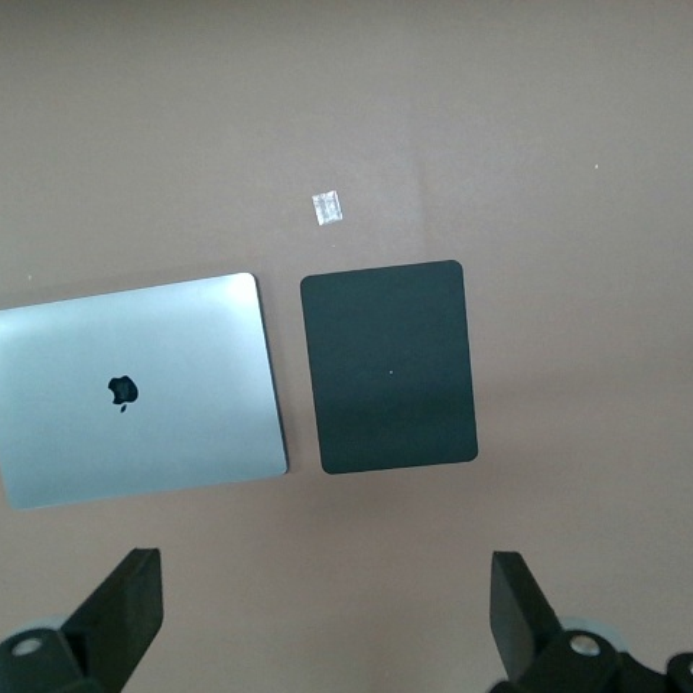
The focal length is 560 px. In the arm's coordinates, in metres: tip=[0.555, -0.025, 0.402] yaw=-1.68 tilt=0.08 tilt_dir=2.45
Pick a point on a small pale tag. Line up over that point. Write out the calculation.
Small pale tag: pixel (325, 210)
Going straight down, the gripper lands at: (369, 352)
Offset right in the picture ~ -0.042 m
Offset up in the picture ~ 0.143 m
Picture right, in the arm's axes = (cos(yaw), sin(yaw)) = (cos(-1.68), sin(-1.68)) = (-0.109, -0.994)
Picture up, in the arm's axes = (-sin(yaw), cos(yaw)) = (0.994, -0.109)
Move = offset right * picture right + offset up * picture up = -0.042 * (-0.109, -0.994) + 0.143 * (0.994, -0.109) = (0.147, 0.026) m
New position = tip + move = (0.555, -0.025) + (0.147, 0.026) = (0.702, 0.001) m
Length of the move = sqrt(0.147**2 + 0.026**2) = 0.149 m
Lined up to begin with (within 0.02 m)? 0.149 >= 0.02, so no
